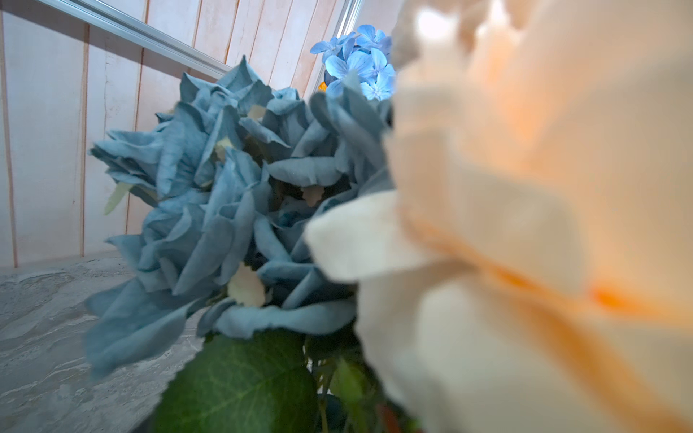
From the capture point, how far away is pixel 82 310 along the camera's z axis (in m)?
0.367

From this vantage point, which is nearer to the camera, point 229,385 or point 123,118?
point 229,385

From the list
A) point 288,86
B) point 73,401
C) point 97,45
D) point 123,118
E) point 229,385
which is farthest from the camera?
point 288,86

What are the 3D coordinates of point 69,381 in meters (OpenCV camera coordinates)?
(-0.329, 0.180, 0.295)

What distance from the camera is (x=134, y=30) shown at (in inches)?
13.75

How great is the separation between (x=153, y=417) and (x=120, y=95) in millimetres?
527

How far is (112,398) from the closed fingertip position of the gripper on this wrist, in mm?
377

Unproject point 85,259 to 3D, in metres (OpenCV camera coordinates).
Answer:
(-0.466, 0.062, 0.444)

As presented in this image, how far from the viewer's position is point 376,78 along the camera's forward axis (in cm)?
22.6

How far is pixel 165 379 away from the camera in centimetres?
33.8

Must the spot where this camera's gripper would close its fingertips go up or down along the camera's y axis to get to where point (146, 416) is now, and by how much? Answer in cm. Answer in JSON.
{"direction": "down", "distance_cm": 17.2}

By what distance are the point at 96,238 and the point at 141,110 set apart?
0.809 feet

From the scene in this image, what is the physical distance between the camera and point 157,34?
0.369 meters

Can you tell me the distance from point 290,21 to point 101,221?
56.6 cm

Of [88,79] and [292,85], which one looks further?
[292,85]

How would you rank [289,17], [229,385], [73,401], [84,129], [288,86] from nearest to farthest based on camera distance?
[229,385], [73,401], [84,129], [289,17], [288,86]

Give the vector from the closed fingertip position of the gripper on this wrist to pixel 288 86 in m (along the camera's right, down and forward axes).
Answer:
(-0.137, -0.396, 0.559)

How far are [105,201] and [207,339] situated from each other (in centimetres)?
55.1

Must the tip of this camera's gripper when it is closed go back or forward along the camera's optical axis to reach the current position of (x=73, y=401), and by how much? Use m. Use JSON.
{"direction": "forward", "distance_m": 0.188}

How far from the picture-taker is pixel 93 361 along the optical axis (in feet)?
0.270

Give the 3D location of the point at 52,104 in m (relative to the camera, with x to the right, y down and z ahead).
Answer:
(-0.417, -0.162, 0.352)

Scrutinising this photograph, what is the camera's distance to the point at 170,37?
1.256 feet

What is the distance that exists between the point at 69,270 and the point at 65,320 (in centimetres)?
10.5

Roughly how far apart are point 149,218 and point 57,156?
48.6 cm

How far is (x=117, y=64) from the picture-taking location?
386 millimetres

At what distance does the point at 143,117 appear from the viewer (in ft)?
1.454

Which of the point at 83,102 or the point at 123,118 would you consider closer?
the point at 83,102
